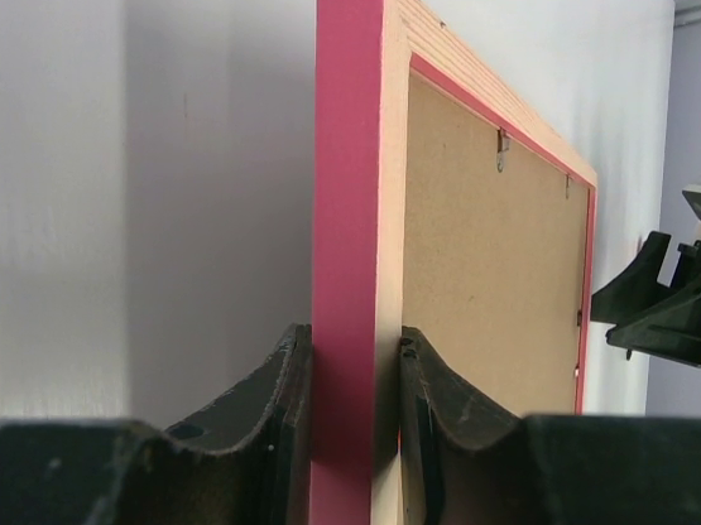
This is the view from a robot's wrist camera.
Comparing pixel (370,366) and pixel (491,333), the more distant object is pixel (491,333).
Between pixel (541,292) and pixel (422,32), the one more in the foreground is pixel (422,32).
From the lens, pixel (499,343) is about 0.227 m away.
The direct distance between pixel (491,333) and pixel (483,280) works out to 0.028 m.
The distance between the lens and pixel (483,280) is 0.203 m.
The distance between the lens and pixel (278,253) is 0.229 m.
